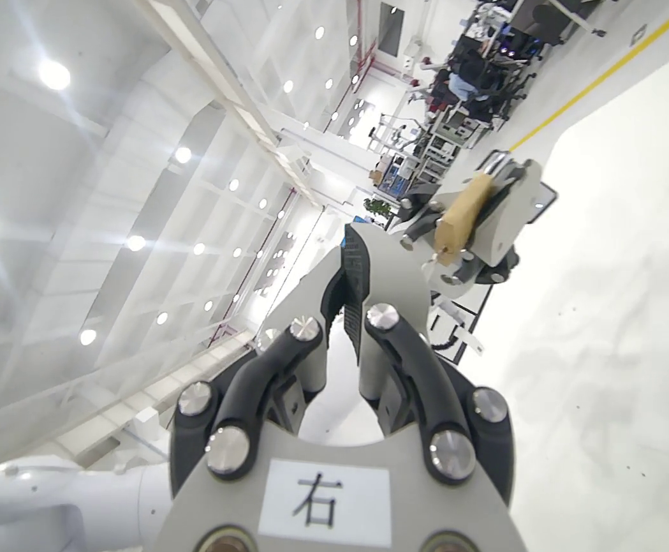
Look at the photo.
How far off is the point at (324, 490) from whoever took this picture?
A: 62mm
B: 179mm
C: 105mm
A: 62mm

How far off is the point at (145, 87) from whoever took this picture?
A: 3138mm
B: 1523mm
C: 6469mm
A: 3138mm

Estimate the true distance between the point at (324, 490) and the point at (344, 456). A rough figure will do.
8mm

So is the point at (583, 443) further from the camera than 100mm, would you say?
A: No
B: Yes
B: Yes

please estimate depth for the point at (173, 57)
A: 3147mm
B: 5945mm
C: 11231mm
A: 3147mm

